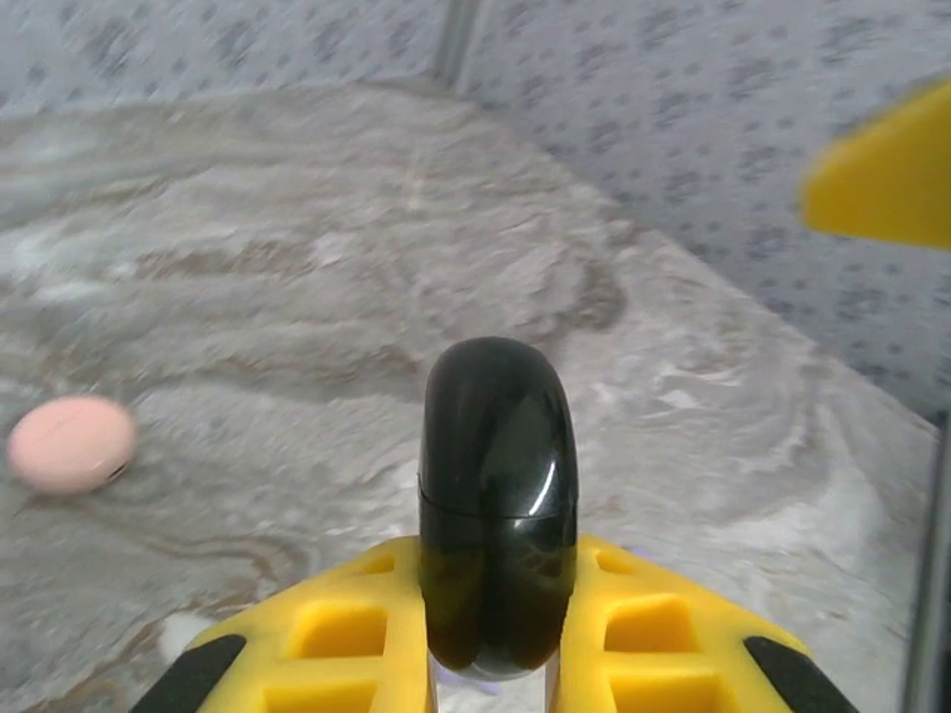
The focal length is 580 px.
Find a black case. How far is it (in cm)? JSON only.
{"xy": [497, 496], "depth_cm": 6.7}
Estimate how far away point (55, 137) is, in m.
0.435
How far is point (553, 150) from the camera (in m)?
0.790
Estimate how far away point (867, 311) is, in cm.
62.3
